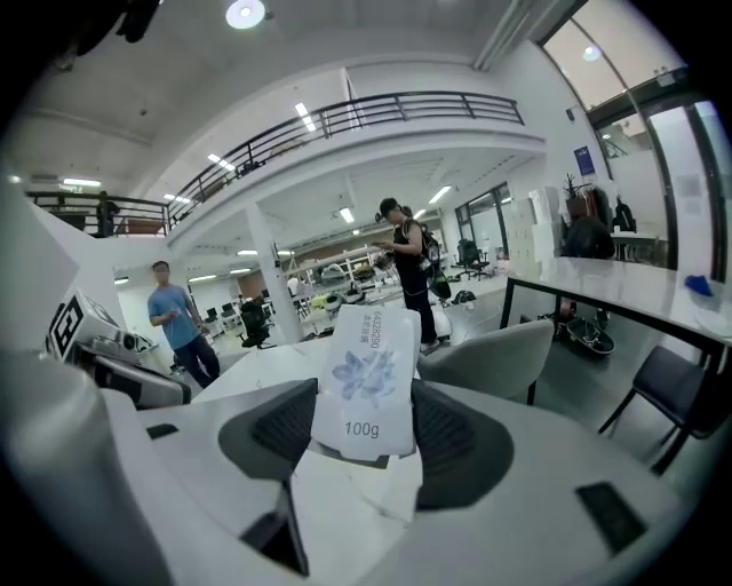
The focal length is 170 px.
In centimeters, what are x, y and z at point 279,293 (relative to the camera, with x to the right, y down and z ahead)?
(-126.6, -4.3, 239.7)

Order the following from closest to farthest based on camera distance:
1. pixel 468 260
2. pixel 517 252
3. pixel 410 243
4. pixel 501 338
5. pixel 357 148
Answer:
pixel 501 338, pixel 410 243, pixel 357 148, pixel 517 252, pixel 468 260

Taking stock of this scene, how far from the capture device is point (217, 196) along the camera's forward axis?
79.73 inches

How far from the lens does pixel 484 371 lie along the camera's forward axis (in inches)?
14.60

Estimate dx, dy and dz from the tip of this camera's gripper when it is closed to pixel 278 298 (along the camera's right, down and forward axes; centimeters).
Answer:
(-128.6, -2.9, 230.6)

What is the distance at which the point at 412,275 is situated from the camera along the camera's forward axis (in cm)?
151.5

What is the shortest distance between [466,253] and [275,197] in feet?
16.172

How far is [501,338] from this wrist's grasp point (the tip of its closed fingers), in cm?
37.0

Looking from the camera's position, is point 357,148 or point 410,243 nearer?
point 410,243

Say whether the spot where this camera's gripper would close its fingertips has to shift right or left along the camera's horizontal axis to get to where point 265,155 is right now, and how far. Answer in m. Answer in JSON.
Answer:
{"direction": "left", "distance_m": 1.687}

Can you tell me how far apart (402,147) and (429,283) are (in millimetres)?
1980

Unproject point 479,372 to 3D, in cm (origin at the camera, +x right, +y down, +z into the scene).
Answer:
(28.9, 19.3, 37.7)

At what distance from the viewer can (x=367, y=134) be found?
183.8cm

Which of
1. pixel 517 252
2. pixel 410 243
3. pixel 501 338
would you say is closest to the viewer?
pixel 501 338

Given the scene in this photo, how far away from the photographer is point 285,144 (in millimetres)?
2142

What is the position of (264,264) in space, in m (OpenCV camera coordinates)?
(-1.488, -0.464, 2.328)

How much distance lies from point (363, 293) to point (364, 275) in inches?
11.94

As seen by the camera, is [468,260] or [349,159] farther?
[468,260]

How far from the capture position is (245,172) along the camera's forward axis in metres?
2.240

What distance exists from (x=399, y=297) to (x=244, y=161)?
3.481 metres

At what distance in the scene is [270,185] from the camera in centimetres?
208.4

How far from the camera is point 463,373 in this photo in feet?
1.307

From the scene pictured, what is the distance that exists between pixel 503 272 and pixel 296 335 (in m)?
4.986

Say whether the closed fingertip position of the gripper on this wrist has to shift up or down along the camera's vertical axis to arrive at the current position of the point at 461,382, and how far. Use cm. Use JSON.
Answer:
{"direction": "down", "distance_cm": 18.3}

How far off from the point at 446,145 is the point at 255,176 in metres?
2.795

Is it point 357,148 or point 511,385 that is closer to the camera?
point 511,385

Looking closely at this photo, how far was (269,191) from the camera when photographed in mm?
2105
